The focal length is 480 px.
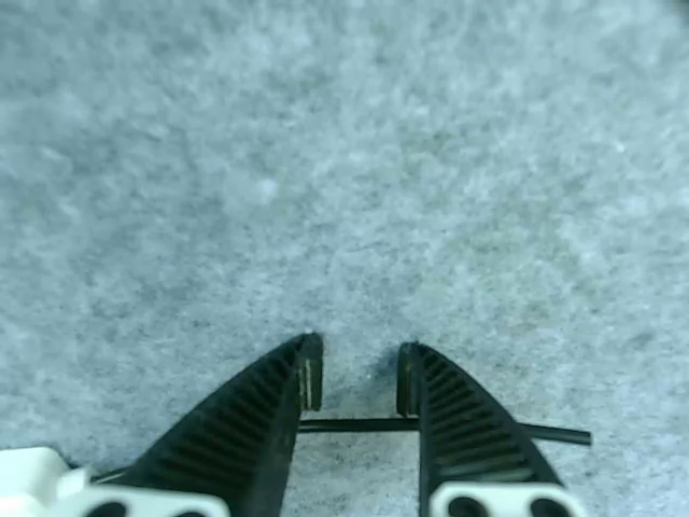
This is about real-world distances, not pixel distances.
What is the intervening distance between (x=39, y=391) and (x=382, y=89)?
11.1 cm

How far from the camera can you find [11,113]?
0.280 ft

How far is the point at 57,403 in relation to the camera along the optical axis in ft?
0.408

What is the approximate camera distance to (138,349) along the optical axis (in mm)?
116

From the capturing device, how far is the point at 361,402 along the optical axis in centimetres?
12.9

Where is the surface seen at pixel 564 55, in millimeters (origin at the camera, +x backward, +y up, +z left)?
(-84, 35, -36)

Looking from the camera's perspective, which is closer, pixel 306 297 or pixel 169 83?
pixel 169 83

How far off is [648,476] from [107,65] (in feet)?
0.585

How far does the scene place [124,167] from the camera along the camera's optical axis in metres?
0.092

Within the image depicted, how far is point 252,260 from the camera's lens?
0.341ft

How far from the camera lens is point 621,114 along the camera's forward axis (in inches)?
3.53

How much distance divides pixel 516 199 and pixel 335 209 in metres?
0.037

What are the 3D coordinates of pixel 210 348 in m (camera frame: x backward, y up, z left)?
(-0.117, -0.021, 0.035)

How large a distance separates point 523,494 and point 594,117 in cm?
6.6

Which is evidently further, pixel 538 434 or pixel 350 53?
pixel 538 434

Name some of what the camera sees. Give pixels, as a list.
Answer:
- thin black wire [560,433]

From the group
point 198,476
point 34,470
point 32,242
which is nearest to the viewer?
point 198,476

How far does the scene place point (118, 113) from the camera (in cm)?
8.7
